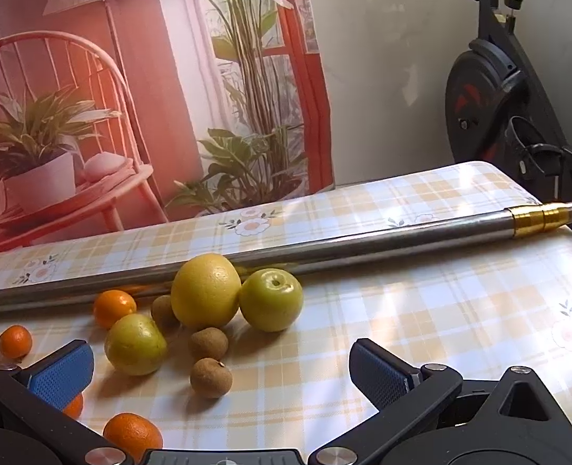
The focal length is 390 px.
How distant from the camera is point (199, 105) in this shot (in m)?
0.779

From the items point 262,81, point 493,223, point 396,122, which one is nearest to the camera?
point 493,223

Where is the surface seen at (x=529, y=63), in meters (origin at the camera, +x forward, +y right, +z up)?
(0.773, 0.621, 0.415)

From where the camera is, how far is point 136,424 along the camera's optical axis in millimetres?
198

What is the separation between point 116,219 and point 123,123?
0.194 meters

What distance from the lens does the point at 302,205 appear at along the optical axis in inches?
18.09

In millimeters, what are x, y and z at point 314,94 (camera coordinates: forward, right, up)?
(938, 79, 343)

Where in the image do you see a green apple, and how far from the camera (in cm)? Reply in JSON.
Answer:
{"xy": [272, 299], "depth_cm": 27.4}

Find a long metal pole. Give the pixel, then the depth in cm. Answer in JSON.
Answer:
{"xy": [345, 248], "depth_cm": 33.1}

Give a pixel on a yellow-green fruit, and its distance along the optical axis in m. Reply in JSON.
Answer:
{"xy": [135, 344], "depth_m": 0.251}

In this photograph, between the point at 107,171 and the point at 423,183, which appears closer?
the point at 423,183

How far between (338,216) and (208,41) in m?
0.531

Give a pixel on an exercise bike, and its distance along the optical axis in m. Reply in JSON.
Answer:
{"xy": [519, 109], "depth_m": 0.851}

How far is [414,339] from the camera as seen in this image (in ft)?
0.872

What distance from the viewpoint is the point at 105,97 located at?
2.115ft

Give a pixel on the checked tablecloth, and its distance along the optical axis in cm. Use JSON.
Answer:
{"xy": [424, 335], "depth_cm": 26.7}

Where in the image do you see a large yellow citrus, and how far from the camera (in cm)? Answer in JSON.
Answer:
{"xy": [206, 290], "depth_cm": 27.8}

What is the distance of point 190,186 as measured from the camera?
841mm

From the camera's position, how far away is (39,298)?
1.104 ft

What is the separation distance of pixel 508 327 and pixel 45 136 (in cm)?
72.4

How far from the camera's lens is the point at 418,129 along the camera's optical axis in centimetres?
138.7

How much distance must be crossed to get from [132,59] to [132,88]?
0.057 metres

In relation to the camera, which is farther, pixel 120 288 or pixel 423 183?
pixel 423 183
